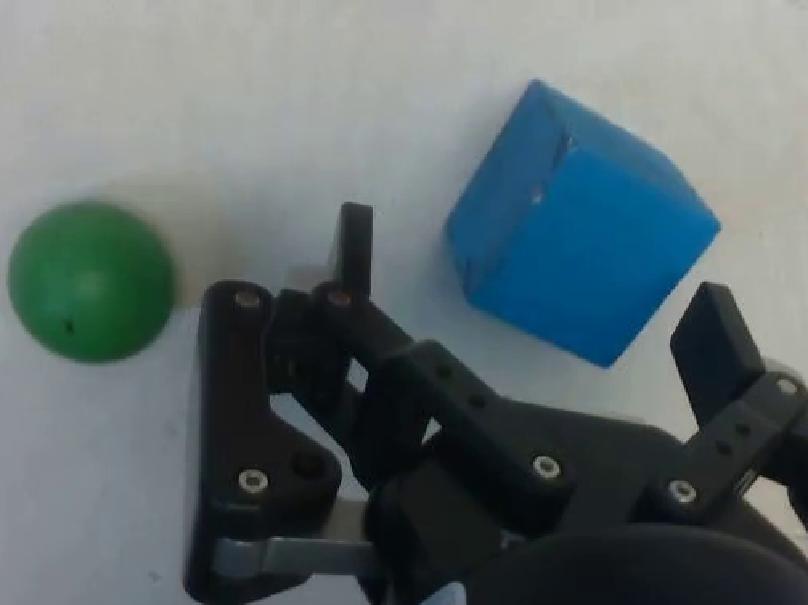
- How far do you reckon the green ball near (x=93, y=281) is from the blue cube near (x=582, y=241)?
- 0.124 meters
